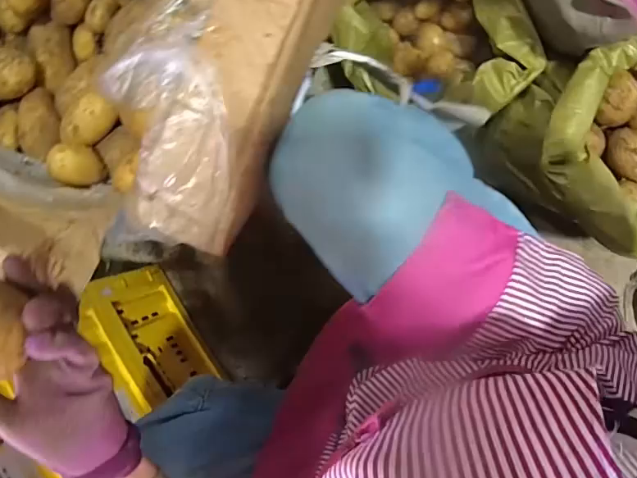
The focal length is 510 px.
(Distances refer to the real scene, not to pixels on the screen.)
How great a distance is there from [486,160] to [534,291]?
1.192 ft

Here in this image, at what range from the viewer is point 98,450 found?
30.9 centimetres

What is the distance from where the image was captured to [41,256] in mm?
341

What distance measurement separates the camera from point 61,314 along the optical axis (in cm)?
30.1

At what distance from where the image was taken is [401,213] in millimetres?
346

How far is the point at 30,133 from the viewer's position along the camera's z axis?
51.1cm

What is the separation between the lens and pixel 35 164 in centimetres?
51.5

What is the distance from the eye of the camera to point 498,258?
365 millimetres

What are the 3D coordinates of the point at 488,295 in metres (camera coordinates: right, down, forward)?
(0.129, 0.044, 0.368)

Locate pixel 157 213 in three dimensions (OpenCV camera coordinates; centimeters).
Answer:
(-11.6, -1.7, 34.9)

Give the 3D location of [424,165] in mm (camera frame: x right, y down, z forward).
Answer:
(76, -53, 353)

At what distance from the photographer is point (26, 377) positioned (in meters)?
0.308

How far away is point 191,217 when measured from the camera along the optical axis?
34.8 cm
